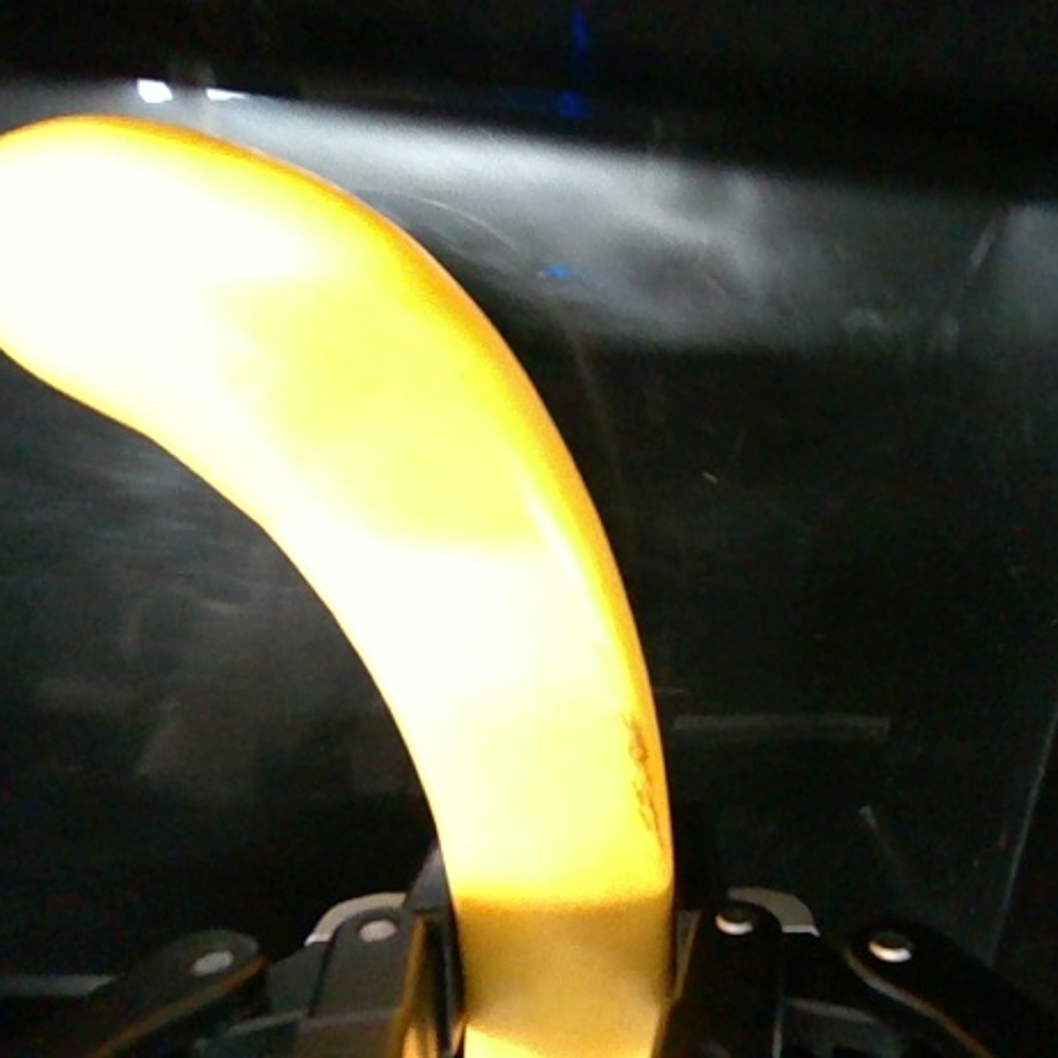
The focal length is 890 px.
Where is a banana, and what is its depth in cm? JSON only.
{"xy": [421, 533], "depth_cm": 9.2}
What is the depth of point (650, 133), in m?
0.166
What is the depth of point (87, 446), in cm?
18.2
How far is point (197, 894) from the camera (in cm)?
21.5
